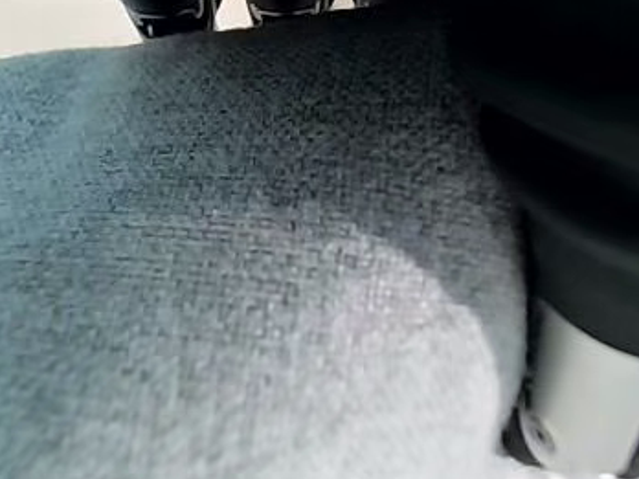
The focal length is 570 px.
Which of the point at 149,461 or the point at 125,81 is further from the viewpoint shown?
the point at 125,81

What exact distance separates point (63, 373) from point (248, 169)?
0.109ft

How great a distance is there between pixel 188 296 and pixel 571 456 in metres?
0.059

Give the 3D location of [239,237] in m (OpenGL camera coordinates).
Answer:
(-0.010, 0.000, -0.075)

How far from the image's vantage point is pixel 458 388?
0.074m

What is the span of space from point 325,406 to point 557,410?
0.033 m

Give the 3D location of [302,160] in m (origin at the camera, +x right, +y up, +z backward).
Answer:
(-0.002, 0.010, -0.075)

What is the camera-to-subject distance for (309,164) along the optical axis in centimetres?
7.5

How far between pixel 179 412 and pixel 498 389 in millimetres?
42

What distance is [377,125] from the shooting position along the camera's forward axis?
7.5 centimetres

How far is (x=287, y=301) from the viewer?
2.81 inches

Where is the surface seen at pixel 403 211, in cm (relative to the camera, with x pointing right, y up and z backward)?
(1.1, 0.4, -7.3)

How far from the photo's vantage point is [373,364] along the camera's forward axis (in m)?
0.070

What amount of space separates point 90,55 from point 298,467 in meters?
0.073

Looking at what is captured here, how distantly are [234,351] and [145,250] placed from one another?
0.019 meters

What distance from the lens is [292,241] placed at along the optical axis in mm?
73

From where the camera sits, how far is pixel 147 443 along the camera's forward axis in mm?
67

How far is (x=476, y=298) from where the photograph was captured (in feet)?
0.240

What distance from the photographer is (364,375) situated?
0.229 ft
